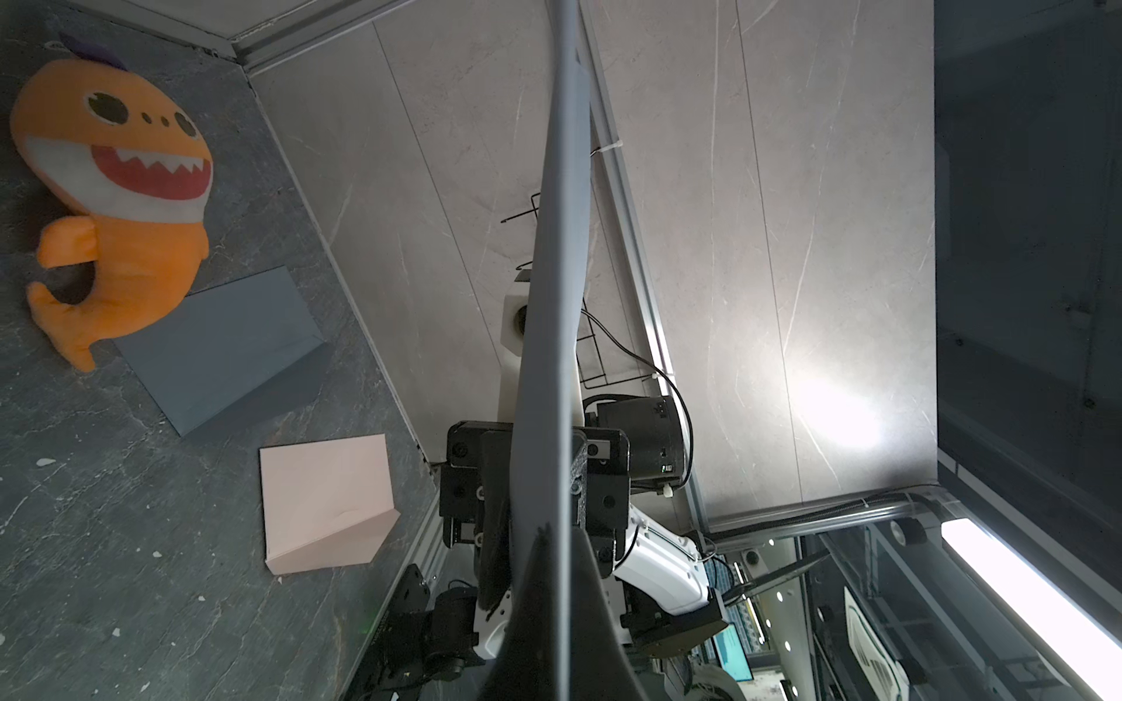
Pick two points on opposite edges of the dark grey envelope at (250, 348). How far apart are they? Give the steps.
Actual size ≈ 20.7 cm
Edges: (155, 401), (310, 315)
Size in the image = √((310 − 155)² + (401 − 315)²) = 177 px
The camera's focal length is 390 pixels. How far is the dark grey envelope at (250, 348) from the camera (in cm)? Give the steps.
Distance = focal length × actual size / size in the image = 390 × 20.7 / 177 = 45.6 cm
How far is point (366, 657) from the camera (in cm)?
50.0
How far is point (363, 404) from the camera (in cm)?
61.9
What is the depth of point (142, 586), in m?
0.316
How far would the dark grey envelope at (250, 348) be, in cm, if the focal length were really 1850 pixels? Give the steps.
Distance = focal length × actual size / size in the image = 1850 × 20.7 / 177 = 216.4 cm
